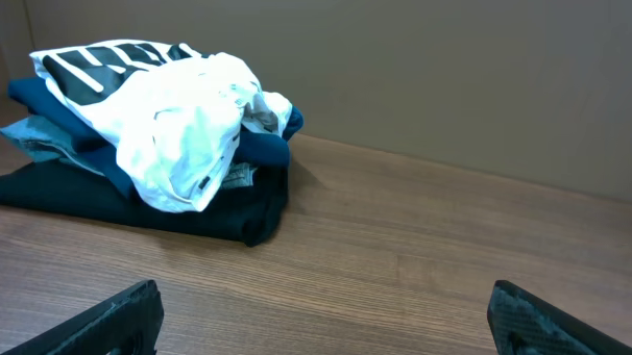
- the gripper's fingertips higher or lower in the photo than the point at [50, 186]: lower
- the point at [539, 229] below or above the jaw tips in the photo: above
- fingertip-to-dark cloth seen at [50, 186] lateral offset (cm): left 27.6
